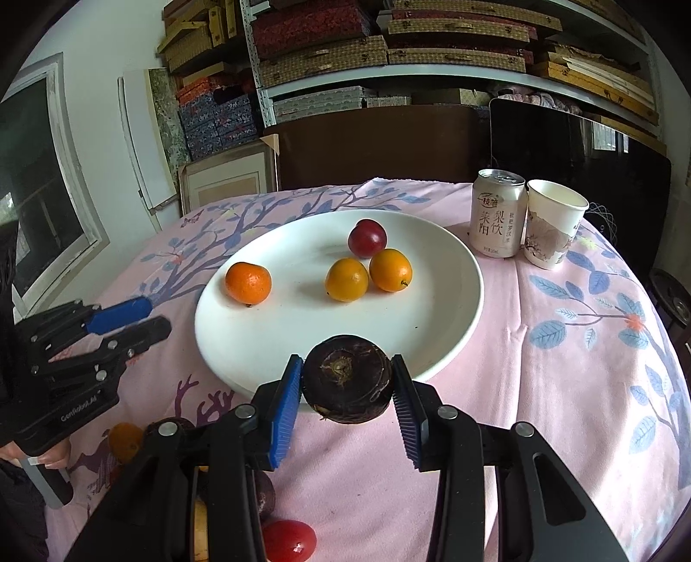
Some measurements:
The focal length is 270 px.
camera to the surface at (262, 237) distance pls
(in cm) About 30.4 centimeters.
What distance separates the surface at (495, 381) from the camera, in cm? I'd say 15.9 centimeters.
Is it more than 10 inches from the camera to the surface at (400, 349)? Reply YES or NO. NO
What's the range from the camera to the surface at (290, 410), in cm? Its depth is about 8.9 centimeters.
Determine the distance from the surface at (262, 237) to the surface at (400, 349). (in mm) 212 millimeters or so.
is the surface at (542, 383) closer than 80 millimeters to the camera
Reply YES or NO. NO
